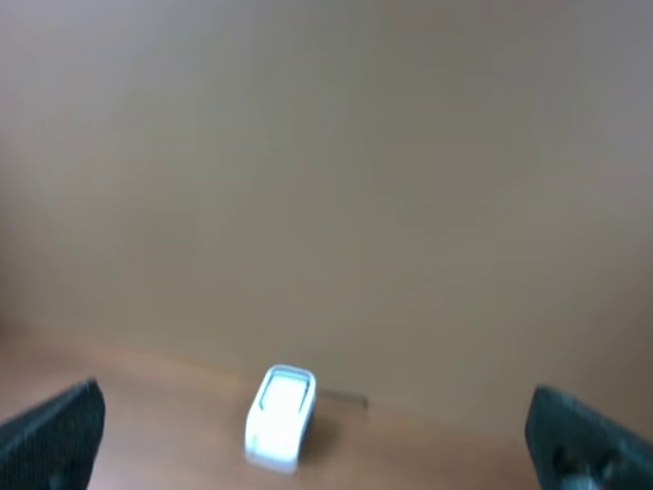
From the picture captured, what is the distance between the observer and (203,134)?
0.745 meters

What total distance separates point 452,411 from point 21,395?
0.780 meters

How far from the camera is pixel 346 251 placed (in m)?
0.731

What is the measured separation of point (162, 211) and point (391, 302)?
0.450 metres

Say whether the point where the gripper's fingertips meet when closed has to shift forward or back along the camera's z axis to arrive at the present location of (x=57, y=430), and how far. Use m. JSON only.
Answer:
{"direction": "back", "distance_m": 0.018}

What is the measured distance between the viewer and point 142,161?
796 millimetres

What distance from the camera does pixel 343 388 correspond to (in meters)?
0.818

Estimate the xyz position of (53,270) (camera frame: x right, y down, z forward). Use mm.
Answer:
(-597, 55, 945)

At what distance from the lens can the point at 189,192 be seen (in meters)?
0.786

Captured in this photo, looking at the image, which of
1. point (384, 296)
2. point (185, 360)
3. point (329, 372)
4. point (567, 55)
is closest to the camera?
point (567, 55)

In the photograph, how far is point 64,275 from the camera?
940mm

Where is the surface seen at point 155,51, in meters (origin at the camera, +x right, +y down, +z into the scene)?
(-0.285, -0.324, 0.725)

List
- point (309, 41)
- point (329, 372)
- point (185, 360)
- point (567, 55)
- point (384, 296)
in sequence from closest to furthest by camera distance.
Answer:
point (567, 55), point (309, 41), point (384, 296), point (329, 372), point (185, 360)

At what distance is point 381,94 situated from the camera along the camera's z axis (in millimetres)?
640

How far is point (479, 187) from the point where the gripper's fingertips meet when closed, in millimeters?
600

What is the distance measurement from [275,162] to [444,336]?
39.7 cm

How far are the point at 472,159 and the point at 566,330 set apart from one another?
0.294m

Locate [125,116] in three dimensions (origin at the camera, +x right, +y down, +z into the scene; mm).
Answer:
(-360, -230, 778)

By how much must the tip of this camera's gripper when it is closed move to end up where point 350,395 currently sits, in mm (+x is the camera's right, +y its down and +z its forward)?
(46, 244, 724)

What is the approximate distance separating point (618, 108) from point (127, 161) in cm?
77.7

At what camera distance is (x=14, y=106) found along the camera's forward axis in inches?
33.13

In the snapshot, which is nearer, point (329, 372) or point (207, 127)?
point (207, 127)

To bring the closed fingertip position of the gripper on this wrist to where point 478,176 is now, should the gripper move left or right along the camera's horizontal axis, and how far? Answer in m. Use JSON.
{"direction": "right", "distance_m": 0.219}

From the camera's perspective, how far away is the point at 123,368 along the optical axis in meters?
0.891

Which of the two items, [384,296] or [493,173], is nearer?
[493,173]

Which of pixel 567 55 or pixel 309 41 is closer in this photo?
pixel 567 55

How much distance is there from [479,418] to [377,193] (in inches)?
16.59
